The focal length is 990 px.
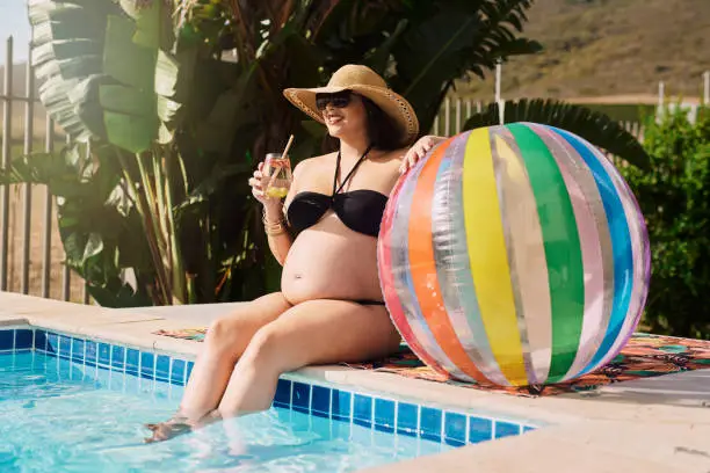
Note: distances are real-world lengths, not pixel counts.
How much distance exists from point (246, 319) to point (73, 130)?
4.10 m

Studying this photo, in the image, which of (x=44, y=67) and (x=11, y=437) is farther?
(x=44, y=67)

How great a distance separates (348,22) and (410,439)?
591cm

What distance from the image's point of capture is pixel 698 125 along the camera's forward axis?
32.6 ft

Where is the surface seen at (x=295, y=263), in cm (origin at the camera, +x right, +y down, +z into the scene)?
(-27, 12, 451)

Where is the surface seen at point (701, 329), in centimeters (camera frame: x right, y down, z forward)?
(333, 90, 956)

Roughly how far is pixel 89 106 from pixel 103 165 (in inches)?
37.2

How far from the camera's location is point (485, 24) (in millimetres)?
8938

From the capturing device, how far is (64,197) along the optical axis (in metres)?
8.48

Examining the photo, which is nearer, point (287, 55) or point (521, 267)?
point (521, 267)

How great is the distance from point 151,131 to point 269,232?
3234mm

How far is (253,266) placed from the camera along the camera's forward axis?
8.70 metres

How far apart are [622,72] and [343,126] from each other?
2145 inches

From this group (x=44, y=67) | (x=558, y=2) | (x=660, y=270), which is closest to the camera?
(x=44, y=67)

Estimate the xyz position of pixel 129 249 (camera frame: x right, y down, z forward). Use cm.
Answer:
(-198, 12, 873)

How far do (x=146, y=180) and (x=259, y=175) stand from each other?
4333 mm

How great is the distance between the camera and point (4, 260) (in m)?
9.50

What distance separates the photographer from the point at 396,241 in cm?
363

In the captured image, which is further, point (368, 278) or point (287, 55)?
point (287, 55)

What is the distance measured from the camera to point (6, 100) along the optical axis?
31.1ft

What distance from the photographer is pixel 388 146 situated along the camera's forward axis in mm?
4688

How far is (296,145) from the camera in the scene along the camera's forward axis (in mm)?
8430

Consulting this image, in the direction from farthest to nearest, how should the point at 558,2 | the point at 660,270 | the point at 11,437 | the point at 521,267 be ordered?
the point at 558,2
the point at 660,270
the point at 11,437
the point at 521,267
